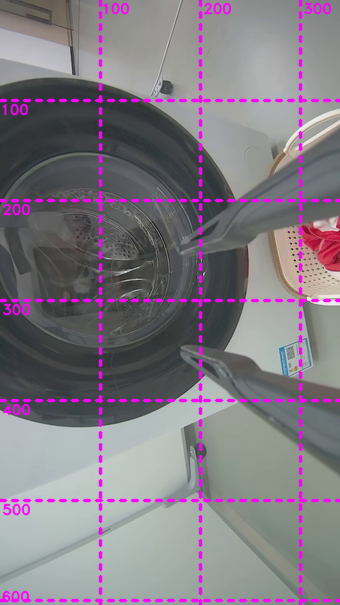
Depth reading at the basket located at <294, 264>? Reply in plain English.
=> Looks like 484 millimetres.
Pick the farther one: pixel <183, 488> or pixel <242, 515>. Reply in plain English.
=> Pixel <183, 488> is farther.
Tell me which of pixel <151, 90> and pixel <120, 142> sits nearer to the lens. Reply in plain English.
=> Pixel <120, 142>, by the look of it.
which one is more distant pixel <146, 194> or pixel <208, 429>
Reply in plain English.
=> The more distant is pixel <208, 429>.
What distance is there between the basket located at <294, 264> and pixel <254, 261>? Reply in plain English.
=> About 89 millimetres.
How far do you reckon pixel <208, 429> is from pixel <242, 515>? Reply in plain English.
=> approx 347 millimetres
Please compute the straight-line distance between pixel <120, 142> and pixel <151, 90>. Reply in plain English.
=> ~1165 millimetres
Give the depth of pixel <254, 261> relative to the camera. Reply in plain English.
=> That's 477 millimetres.
